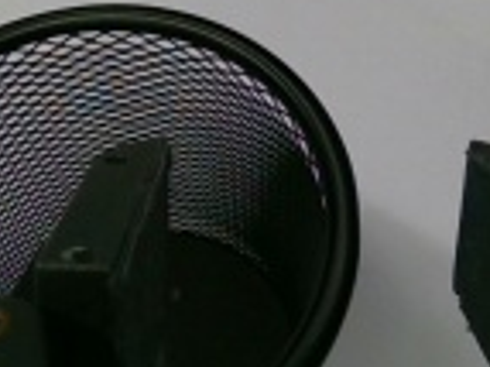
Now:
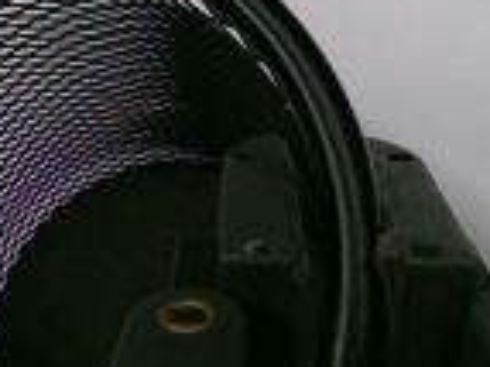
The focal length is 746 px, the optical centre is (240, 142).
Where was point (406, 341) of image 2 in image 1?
on the gripper
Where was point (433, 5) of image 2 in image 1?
hidden
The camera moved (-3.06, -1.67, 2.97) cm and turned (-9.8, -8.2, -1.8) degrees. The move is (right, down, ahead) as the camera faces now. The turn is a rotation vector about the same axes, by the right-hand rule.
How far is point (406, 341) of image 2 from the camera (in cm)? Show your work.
Match in image 1: it moves with the camera, so can't triangulate
Estimated depth ≈ 7.6 cm
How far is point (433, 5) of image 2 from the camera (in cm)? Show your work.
Match in image 1: hidden, so can't triangulate
Estimated depth ≈ 21.4 cm
